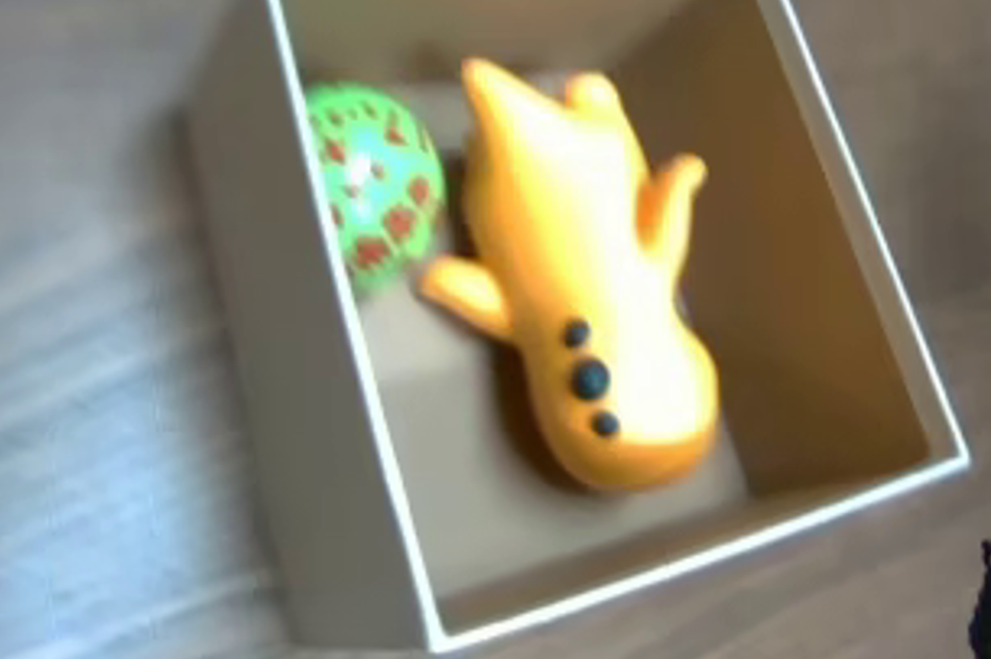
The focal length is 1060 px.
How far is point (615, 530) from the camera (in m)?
0.373
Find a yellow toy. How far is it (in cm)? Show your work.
Position in the image: (579, 222)
Edges: (556, 104), (577, 476)
Apparent size = √((577 − 556)² + (476 − 104)²) = 373 px
Actual size ≈ 12.2 cm
Distance = focal length × actual size ÷ apparent size = 1060 × 12.2 ÷ 373 = 34.7 cm
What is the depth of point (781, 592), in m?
0.395
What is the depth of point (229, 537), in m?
0.321
